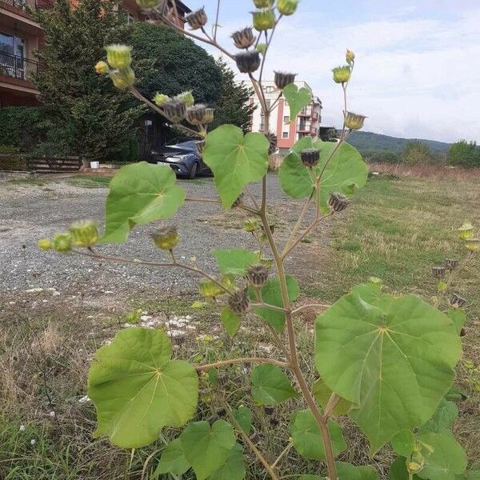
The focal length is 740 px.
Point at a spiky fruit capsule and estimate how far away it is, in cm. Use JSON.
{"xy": [84, 233], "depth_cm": 59.3}
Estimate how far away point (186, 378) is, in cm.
61.1
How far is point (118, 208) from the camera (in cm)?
59.7
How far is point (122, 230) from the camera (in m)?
0.59
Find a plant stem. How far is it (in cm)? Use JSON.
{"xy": [242, 361], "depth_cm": 62.1}
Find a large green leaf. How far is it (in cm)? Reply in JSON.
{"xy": [386, 361], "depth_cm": 57.8}
